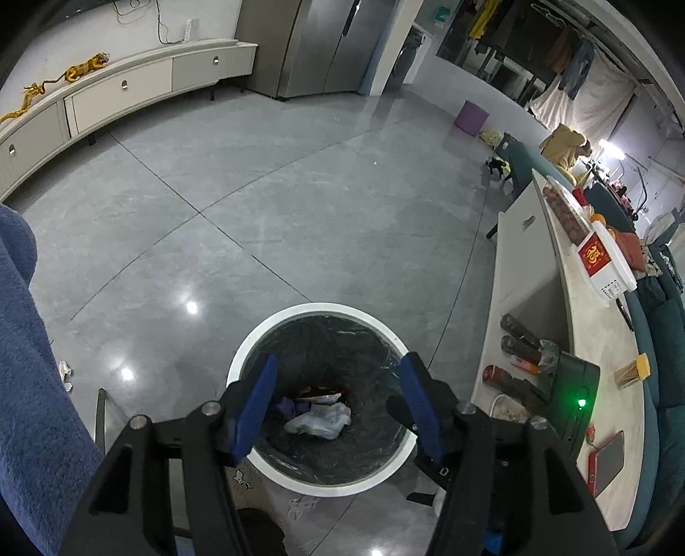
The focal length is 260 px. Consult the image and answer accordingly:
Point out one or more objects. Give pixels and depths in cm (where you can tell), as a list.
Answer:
- round white trash bin (283,319): 32.4 cm
- blue fabric (30,364)
- white table (600,342)
- small white scrap (65,373)

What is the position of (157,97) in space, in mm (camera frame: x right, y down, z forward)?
(-949, -997, 843)

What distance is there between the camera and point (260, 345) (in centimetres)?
31.2

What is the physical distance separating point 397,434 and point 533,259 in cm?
59.8

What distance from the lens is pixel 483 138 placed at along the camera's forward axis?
247.1 centimetres

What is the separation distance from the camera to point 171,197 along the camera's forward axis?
707 mm

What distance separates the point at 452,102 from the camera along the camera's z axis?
2.546m

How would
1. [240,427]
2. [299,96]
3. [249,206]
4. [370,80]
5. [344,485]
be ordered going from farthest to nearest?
[370,80] → [299,96] → [249,206] → [344,485] → [240,427]

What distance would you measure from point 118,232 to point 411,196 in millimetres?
1133

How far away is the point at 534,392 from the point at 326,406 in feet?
1.741

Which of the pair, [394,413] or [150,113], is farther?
[150,113]

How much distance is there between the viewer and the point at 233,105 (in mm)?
1182

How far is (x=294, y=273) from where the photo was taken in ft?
2.256

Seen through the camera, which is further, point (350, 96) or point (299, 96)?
point (350, 96)

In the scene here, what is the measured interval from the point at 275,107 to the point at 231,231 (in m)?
1.082

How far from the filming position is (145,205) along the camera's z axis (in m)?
0.661

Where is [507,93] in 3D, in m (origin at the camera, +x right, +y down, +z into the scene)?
(2.152, -2.478, 2.127)

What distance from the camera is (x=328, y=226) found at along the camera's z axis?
0.820 meters
